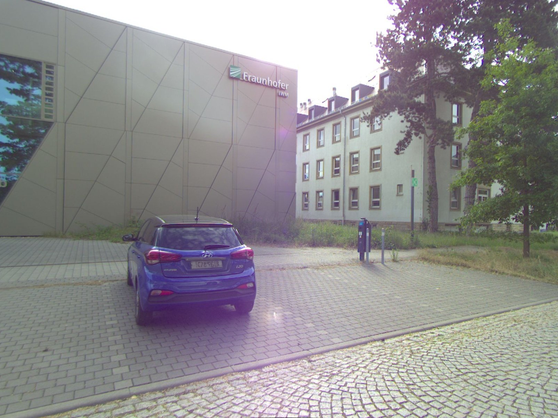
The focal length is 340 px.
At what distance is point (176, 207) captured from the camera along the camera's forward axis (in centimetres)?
1797

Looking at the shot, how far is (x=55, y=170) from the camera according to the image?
1543 cm

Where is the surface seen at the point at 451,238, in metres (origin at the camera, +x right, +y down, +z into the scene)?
(8.99, 1.46, 17.66)

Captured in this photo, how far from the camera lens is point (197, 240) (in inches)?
190

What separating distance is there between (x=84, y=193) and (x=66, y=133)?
8.76 feet

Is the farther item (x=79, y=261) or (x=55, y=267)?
(x=79, y=261)

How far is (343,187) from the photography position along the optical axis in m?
35.5

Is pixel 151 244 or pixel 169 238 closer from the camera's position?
pixel 151 244

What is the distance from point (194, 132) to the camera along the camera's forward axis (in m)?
18.5

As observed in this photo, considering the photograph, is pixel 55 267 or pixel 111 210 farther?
pixel 111 210

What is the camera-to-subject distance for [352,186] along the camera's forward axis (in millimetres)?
34543

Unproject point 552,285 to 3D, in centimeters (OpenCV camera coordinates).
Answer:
(659, 176, 809)

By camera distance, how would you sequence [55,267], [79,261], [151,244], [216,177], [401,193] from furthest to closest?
[401,193] > [216,177] > [79,261] > [55,267] > [151,244]

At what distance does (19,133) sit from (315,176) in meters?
30.8

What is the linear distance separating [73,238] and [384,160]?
2487cm

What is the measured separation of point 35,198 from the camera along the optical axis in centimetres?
1510

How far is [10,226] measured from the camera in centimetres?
1468

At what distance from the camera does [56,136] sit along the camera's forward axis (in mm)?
15454

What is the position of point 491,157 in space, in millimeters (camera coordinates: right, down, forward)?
(7880, -1843, 12581)

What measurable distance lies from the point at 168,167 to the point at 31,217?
20.3 ft

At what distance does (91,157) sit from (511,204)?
17.1m

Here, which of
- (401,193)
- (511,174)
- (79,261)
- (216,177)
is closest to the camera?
(79,261)

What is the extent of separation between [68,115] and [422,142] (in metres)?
23.9
